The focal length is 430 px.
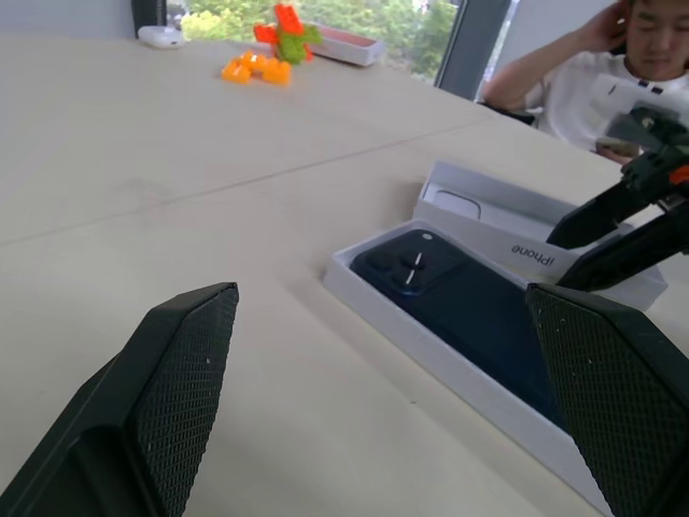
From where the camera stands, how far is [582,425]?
78mm

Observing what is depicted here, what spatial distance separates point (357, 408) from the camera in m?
0.173

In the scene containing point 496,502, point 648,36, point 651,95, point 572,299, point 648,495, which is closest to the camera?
point 648,495

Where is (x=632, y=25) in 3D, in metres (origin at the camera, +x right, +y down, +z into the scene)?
(0.606, -0.487, 0.871)

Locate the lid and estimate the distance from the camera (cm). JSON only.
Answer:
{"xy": [506, 243], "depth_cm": 28.3}

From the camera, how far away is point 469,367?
0.181m

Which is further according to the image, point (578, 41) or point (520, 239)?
point (578, 41)

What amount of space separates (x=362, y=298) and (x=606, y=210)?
18.1 cm

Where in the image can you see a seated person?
(604, 75)

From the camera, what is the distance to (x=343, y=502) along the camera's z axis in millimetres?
139

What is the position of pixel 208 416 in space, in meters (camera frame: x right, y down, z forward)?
(-0.026, 0.031, 0.082)

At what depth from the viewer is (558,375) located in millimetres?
88

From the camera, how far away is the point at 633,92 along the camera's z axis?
0.223 m

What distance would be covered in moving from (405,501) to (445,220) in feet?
0.624

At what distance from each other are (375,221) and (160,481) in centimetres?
25.0

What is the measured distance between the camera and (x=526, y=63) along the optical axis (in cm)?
94.5

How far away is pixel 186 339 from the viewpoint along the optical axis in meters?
0.073

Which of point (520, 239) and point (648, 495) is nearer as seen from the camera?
point (648, 495)

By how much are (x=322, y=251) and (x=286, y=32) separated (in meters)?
0.417
